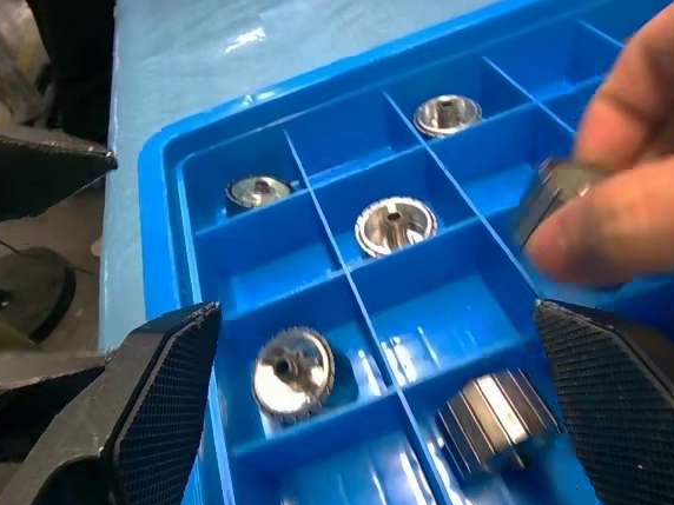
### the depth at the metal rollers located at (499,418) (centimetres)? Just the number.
13.4

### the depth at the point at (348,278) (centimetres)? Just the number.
17.4

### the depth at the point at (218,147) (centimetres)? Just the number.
22.3

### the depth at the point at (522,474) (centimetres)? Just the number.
14.5

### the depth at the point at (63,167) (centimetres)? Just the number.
12.9

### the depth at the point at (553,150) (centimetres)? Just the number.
20.6

